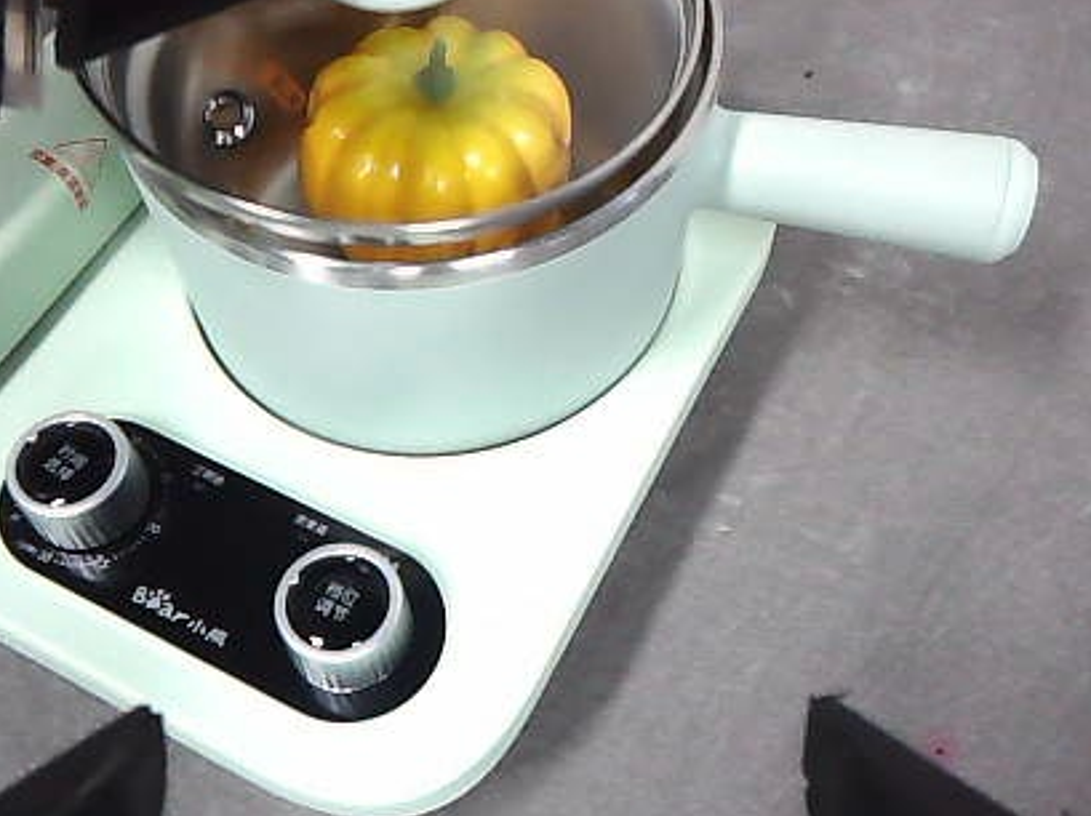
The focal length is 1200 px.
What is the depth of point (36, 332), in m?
0.365
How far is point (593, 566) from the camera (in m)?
0.323
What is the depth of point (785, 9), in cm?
50.1
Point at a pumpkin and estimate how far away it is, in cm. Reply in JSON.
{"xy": [433, 116], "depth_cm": 33.5}
